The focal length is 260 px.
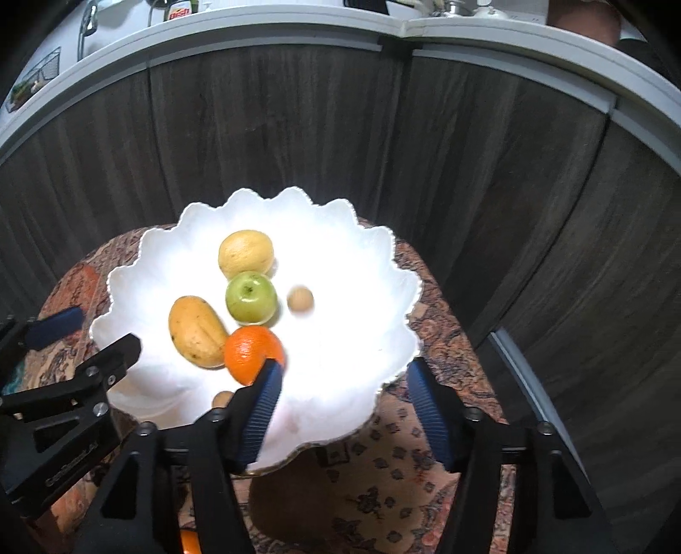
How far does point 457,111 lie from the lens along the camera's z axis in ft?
0.921

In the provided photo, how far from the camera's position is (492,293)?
0.326 metres

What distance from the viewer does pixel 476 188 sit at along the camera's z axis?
0.305 m

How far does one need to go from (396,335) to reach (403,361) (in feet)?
0.103

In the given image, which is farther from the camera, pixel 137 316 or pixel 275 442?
pixel 137 316

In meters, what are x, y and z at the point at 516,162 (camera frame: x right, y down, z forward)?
(0.200, -0.153, 0.230)

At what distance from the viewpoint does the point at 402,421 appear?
0.628 feet

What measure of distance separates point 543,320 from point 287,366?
0.295 meters

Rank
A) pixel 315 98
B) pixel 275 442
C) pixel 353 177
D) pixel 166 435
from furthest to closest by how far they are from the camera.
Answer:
1. pixel 353 177
2. pixel 315 98
3. pixel 275 442
4. pixel 166 435

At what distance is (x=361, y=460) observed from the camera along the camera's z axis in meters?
0.169

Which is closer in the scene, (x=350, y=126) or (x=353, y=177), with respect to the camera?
(x=350, y=126)

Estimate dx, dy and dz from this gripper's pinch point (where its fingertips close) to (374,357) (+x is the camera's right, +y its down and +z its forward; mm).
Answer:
(22, 13, 69)

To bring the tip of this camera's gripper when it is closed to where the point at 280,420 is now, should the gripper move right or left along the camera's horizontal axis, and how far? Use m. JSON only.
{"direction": "left", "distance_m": 0.049}

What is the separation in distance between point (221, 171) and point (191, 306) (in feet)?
1.063

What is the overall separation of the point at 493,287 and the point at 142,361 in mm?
415

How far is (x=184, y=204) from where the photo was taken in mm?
415

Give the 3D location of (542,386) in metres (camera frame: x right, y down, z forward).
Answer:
(0.263, 0.124, 0.260)

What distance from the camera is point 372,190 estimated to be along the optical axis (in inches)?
21.89

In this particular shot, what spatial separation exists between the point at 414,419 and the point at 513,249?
23.5 centimetres

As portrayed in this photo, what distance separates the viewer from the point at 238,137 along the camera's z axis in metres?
0.368

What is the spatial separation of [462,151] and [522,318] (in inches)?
9.58

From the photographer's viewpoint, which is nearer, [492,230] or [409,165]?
[492,230]

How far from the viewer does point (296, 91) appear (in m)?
0.342

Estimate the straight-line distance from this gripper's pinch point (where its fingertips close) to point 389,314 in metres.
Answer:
0.092

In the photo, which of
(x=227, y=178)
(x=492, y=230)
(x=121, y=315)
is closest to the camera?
(x=121, y=315)

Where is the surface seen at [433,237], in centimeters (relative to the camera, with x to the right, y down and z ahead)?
(15.1, -9.5, 42.3)

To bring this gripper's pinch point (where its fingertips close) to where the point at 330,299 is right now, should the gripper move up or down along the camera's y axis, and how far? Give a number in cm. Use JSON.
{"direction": "up", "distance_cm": 3.1}
